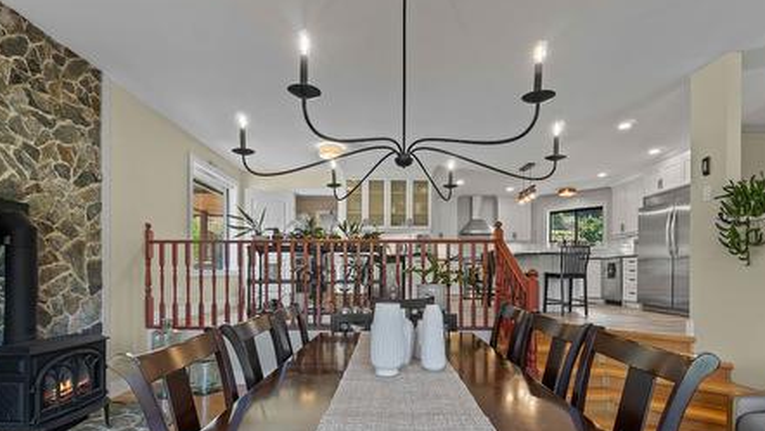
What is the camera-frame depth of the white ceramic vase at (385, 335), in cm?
133.1
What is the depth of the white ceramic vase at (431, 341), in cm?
140.7
